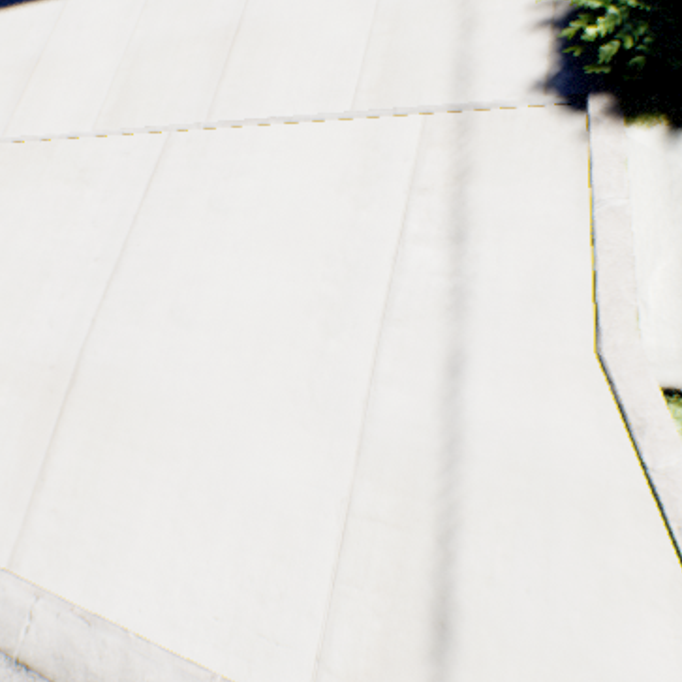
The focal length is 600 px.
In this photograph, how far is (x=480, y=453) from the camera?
298cm

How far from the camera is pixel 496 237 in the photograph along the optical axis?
326 cm

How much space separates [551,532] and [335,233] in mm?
1945

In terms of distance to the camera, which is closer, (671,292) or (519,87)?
(671,292)

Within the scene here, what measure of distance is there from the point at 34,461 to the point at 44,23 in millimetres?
4725

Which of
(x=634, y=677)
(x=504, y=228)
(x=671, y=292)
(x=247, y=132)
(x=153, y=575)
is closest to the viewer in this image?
(x=634, y=677)

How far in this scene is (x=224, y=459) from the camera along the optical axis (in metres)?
3.50

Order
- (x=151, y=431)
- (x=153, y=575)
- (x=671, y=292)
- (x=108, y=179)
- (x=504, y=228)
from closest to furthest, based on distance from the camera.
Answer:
1. (x=671, y=292)
2. (x=504, y=228)
3. (x=153, y=575)
4. (x=151, y=431)
5. (x=108, y=179)

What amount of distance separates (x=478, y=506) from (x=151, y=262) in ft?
8.73

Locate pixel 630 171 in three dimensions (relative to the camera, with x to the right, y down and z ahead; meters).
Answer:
(1.47, -0.88, 3.03)

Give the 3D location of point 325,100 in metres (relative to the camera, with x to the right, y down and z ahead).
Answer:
(-0.11, -1.71, 4.05)

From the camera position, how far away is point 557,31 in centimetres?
351

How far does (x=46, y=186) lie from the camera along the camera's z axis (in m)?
4.94

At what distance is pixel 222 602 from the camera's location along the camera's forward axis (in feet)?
10.8

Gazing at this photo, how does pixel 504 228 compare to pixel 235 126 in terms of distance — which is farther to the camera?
pixel 235 126

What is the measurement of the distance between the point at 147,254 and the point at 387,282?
1854 millimetres

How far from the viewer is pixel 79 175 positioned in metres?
4.82

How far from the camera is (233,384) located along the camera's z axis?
3598mm

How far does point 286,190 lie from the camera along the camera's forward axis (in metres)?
3.92

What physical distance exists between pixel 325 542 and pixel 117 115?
3883mm

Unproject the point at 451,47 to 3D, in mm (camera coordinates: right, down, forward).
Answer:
(735, -1951, 3768)

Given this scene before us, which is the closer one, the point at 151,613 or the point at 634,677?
the point at 634,677

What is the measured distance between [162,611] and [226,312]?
1.65 m
